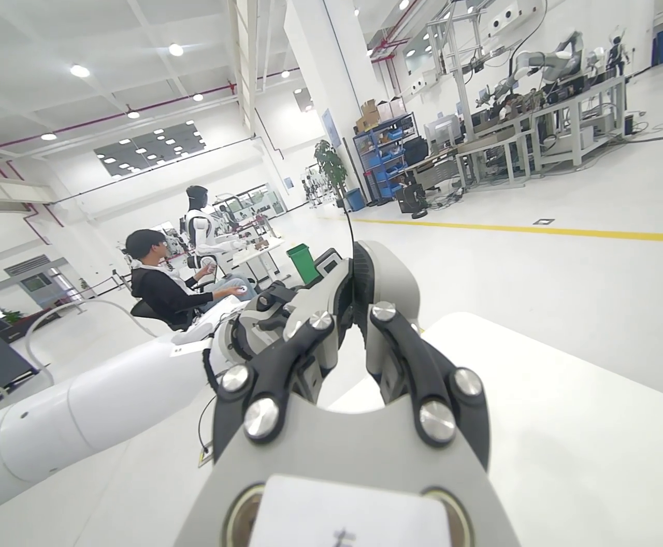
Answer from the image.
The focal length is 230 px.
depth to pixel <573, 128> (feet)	9
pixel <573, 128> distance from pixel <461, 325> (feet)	12
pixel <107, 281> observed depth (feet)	18
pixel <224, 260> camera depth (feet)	8
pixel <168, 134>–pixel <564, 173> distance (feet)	27
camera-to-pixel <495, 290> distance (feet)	5
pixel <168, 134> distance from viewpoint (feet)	19
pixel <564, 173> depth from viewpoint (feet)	9
